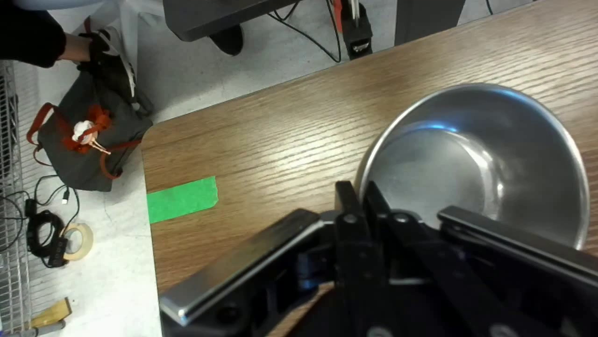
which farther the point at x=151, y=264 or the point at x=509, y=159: The point at x=151, y=264
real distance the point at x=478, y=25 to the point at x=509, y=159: 11.2 cm
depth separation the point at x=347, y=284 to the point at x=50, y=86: 110.4 cm
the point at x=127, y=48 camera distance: 96.9 cm
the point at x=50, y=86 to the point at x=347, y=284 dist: 144.9 cm
